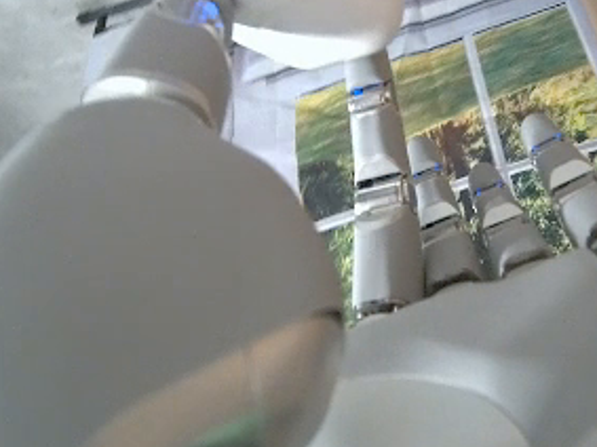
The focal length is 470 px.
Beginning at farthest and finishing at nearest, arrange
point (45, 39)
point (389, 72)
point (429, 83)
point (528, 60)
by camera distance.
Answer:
1. point (45, 39)
2. point (429, 83)
3. point (528, 60)
4. point (389, 72)

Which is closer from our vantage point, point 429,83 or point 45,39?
point 429,83

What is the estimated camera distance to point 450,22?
590 mm

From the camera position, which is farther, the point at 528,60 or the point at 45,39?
the point at 45,39

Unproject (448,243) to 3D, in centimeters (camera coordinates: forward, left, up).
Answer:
(12.8, -4.3, -0.5)

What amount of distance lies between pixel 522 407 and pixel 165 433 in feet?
0.13

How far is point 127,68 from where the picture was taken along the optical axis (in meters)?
0.09

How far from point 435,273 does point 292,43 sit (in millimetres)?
66

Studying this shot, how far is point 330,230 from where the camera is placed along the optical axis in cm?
57.3

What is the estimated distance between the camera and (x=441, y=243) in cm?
12.9

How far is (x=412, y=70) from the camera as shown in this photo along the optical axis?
0.59 meters

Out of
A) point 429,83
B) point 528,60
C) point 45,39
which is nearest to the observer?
point 528,60

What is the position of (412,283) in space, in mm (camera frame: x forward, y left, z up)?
(116, -29, -14)

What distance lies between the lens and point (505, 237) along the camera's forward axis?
0.12 m

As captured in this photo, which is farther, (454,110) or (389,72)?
(454,110)

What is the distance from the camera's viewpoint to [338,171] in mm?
595

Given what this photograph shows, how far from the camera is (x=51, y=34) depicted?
105.1 cm

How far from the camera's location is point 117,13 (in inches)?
38.27

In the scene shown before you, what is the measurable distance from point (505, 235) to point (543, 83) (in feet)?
1.51

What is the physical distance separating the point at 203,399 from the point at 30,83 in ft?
4.25

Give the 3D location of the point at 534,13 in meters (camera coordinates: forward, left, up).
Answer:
(0.532, -0.300, 0.246)

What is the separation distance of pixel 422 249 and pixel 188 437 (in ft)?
0.30
